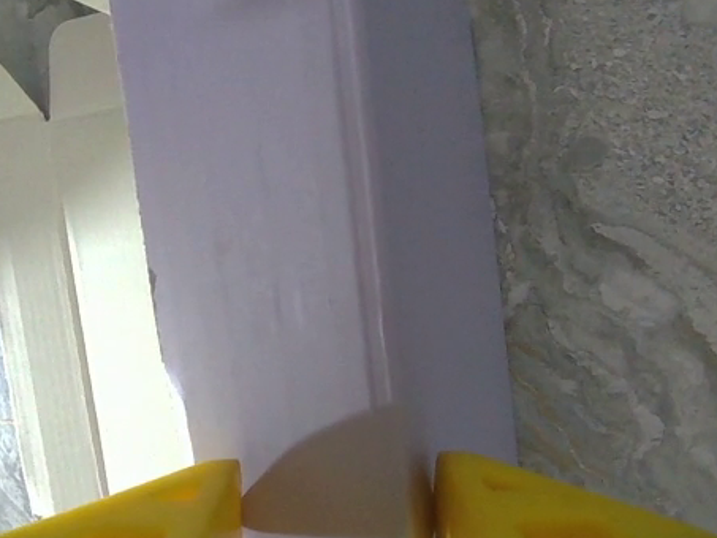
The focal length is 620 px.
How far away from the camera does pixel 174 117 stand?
0.283 feet

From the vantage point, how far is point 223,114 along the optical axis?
0.275ft

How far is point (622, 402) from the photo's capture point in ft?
0.698

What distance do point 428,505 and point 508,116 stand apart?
0.150 m

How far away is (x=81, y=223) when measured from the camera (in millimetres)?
263

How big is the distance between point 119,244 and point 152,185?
0.184m

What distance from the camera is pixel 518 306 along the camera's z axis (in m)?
0.218

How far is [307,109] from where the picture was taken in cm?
8.0

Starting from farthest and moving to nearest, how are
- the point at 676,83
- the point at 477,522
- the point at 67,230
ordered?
1. the point at 67,230
2. the point at 676,83
3. the point at 477,522

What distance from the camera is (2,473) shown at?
0.980ft

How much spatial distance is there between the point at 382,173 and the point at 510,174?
139 millimetres

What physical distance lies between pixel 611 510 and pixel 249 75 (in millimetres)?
71

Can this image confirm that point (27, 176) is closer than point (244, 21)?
No

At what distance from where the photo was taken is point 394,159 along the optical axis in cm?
9.0

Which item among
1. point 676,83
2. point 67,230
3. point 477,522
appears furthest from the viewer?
point 67,230

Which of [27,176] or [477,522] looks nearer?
[477,522]

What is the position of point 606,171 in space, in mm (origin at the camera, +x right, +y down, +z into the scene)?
(81, -32, 203)

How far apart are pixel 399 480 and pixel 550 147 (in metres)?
0.151

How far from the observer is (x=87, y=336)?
0.271 meters

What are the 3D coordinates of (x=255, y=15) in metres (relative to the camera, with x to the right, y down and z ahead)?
(-0.014, -0.034, 0.080)

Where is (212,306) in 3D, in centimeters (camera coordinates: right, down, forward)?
(-2.1, 0.5, 9.0)

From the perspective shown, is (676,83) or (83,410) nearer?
(676,83)

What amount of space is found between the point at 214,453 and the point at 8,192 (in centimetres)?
23.4
